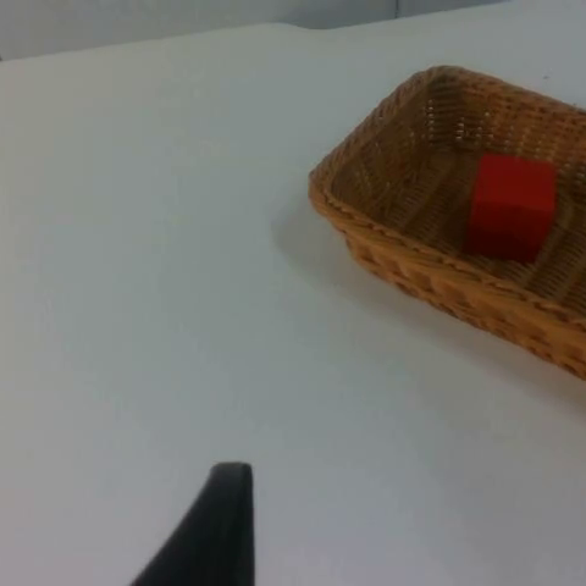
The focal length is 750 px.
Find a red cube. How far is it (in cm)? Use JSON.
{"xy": [514, 195], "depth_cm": 48.5}
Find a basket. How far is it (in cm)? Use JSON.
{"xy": [394, 186], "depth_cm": 55.9}
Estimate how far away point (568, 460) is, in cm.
43.2
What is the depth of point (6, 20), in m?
0.681
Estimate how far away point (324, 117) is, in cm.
64.4
